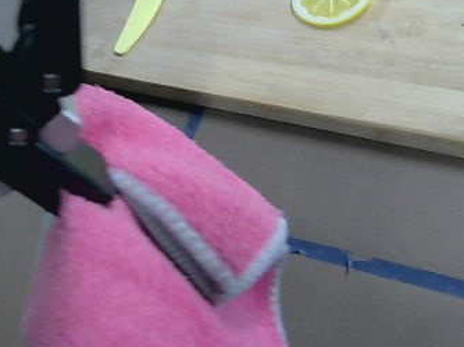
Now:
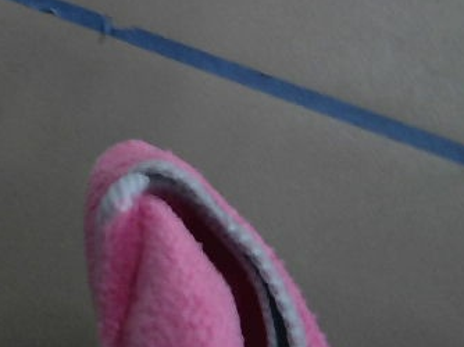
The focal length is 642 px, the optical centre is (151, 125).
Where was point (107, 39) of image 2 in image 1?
[352, 273]
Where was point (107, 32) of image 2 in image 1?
[351, 266]
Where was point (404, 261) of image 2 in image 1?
out of view
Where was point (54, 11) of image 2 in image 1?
[301, 252]
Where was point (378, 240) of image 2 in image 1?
out of view
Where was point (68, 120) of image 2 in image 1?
out of view
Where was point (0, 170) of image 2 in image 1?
out of view
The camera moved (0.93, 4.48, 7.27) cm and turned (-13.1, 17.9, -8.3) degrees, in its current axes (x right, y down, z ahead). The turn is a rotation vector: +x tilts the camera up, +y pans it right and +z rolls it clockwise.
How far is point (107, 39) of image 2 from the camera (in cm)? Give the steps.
Match in image 1: (352, 273)
Lens distortion: small
With the camera's turn undone = (352, 273) rotated by (13.1, -17.9, 8.3) degrees = (131, 131)
Parallax in y = 131 − 39 = 92 px
Pixels from centre = 131 − 125 = 6 px
Depth = (focal length × move down − pixels from centre × move ahead) / parallax = (642 × 4.48 − 6 × 7.27) / 92 = (2876.16 − 43.62) / 92 = 2832.54 / 92 = 30.8 cm
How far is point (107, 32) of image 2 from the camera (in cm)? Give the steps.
Match in image 1: (351, 266)
Lens distortion: small
With the camera's turn undone = (351, 266) rotated by (13.1, -17.9, 8.3) degrees = (131, 125)
Parallax in y = 125 − 32 = 93 px
Pixels from centre = 125 − 125 = 0 px
Depth = (focal length × move down − pixels from centre × move ahead) / parallax = (642 × 4.48 − 0 × 7.27) / 93 = (2876.16 − 0) / 93 = 2876.16 / 93 = 30.9 cm
